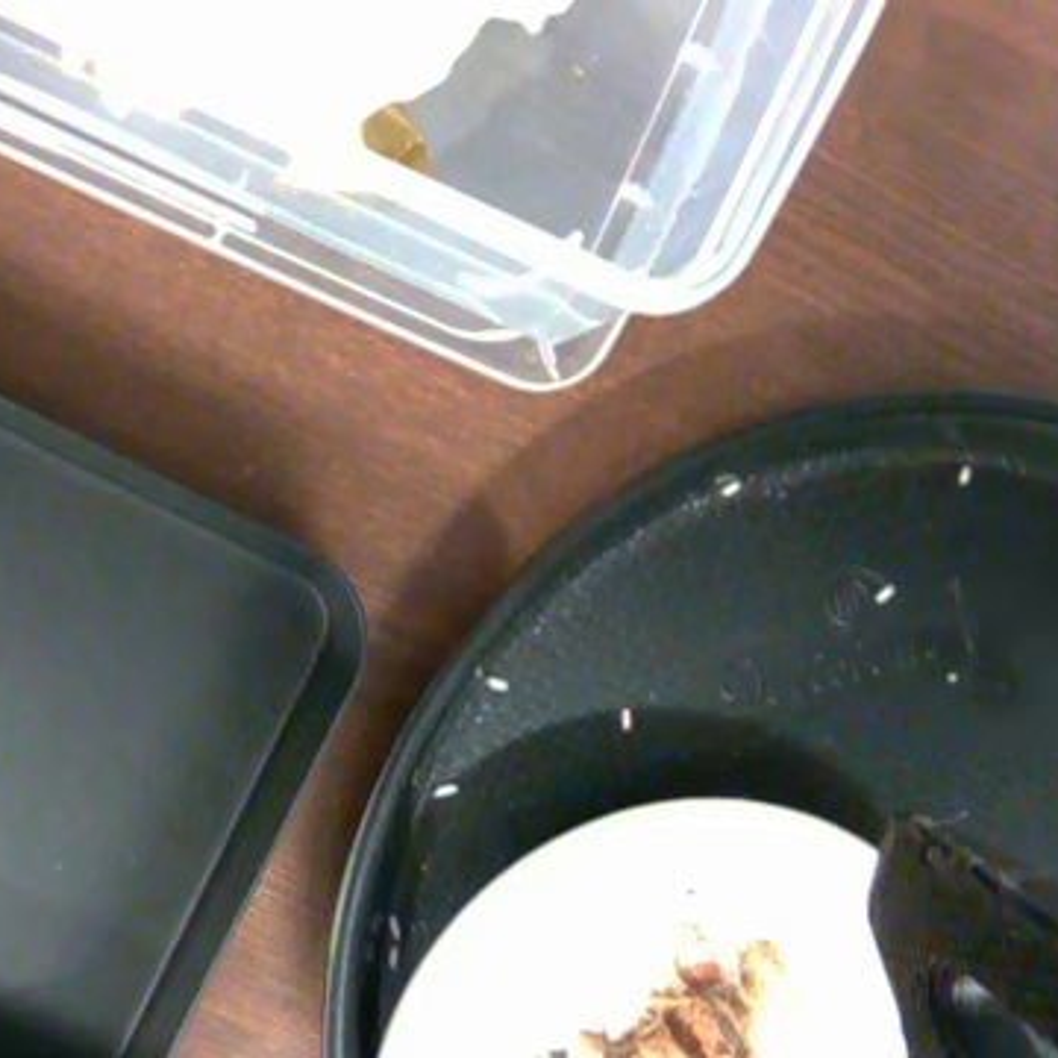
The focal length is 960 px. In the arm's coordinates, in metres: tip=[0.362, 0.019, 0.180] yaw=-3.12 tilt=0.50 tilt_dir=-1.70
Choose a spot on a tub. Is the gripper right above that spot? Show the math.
Tub: pixel (650, 177)
Where the gripper would land: (361, 672)
Gap right in the image: about 0.086 m
Gap up in the image: about 0.149 m
Image right, in the arm's axes = (cos(yaw), sin(yaw)) = (cos(-3.12), sin(-3.12)) = (-1.000, -0.022)
Image up, in the arm's axes = (-sin(yaw), cos(yaw)) = (0.022, -1.000)
Move = gap right * image right + gap up * image up = 0.086 * (-1.000, -0.022) + 0.149 * (0.022, -1.000) = (-0.083, -0.151) m
New position = tip + move = (0.362, 0.019) + (-0.083, -0.151) = (0.279, -0.132) m
Length of the move = sqrt((-0.083)^2 + (-0.151)^2) = 0.172 m
Lined up (within 0.02 m)? 0.172 >= 0.02, so no
